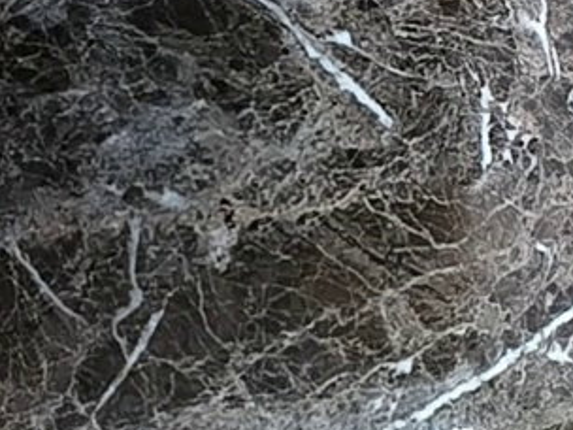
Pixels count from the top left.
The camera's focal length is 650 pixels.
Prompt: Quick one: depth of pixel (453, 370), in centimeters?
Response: 27.9 cm.

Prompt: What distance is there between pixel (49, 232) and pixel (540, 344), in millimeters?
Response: Around 232 mm, point to point.

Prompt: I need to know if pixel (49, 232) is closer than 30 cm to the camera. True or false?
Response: true

